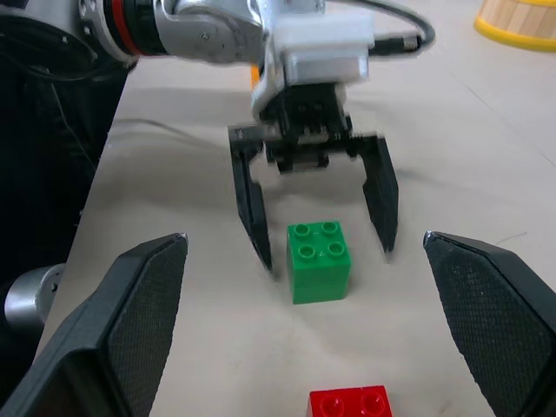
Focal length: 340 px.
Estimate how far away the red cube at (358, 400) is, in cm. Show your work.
True size ≈ 3.2 cm
Endpoints: (308, 400), (388, 400)
Size in pixels = 388 - 308 = 80 px
Distance = focal length · true size / size in pixels = 340 · 3.2 / 80 = 13.6 cm
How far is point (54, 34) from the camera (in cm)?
24.0
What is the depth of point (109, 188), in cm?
28.4
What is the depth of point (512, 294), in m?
0.066
